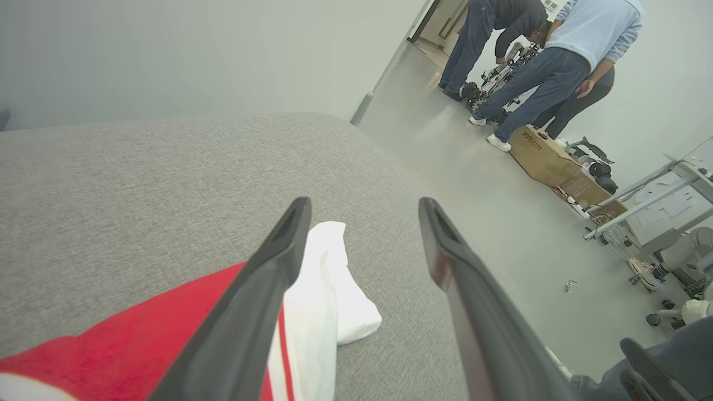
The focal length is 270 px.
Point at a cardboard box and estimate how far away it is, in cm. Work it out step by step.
Location: (538, 153)
Edges: (514, 131), (565, 181)
Apparent size = √((565 - 514)² + (181 - 131)²) = 71 px
Actual size ≈ 61.9 cm
Distance = focal length × actual size / apparent size = 270 × 61.9 / 71 = 235.4 cm
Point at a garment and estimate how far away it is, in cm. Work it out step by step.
Location: (558, 68)
Edges: (516, 72), (545, 109)
Apparent size = √((545 - 516)² + (109 - 72)²) = 47 px
Actual size ≈ 37.6 cm
Distance = focal length × actual size / apparent size = 270 × 37.6 / 47 = 216.0 cm
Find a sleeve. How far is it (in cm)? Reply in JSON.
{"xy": [627, 38], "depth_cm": 176.5}
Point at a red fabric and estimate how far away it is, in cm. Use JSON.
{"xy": [102, 361], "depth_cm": 11.6}
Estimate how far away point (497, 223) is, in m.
1.526
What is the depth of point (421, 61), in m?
3.584
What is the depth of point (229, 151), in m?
0.285
